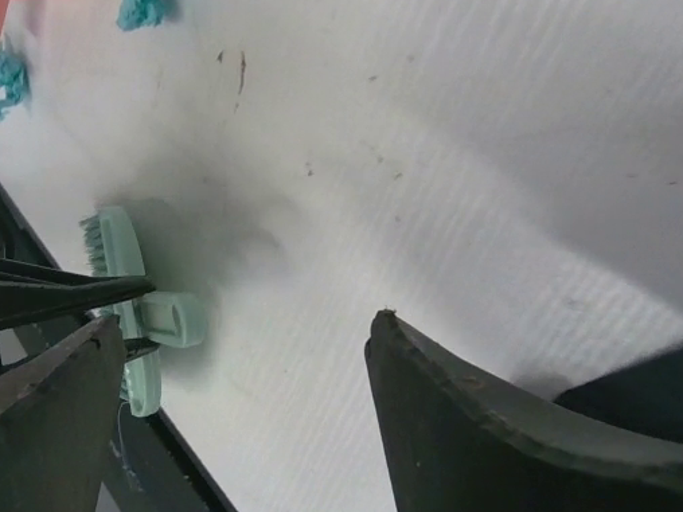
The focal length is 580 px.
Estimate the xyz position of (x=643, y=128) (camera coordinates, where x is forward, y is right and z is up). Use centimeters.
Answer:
(16.0, 7.5, 3.3)

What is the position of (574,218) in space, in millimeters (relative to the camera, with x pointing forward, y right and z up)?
(176, 65, 11)

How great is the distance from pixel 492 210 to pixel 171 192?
0.182 meters

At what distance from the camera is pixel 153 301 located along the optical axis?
26.2 cm

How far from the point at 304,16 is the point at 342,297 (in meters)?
0.112

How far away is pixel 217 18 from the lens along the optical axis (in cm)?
25.1

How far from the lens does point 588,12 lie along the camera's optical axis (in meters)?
0.161

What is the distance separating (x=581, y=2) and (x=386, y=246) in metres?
0.098

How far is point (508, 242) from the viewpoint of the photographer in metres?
0.191

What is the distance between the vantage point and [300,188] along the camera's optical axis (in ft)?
0.796

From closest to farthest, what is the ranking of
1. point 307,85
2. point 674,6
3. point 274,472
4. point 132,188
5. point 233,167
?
point 674,6, point 307,85, point 233,167, point 274,472, point 132,188

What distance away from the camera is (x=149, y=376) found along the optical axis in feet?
0.960

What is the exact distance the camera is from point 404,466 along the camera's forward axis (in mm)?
118

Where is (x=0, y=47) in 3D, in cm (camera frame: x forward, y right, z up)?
(41.4, -26.9, 16.5)

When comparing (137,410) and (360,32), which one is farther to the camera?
(137,410)

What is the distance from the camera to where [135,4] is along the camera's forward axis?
0.250 metres

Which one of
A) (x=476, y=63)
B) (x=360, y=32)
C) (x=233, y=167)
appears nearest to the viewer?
(x=476, y=63)

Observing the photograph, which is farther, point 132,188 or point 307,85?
point 132,188

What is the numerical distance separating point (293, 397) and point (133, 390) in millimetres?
92

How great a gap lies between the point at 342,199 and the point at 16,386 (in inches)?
6.24

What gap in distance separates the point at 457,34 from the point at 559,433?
0.139 metres

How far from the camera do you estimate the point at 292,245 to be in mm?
254

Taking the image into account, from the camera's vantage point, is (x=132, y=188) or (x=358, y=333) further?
(x=132, y=188)
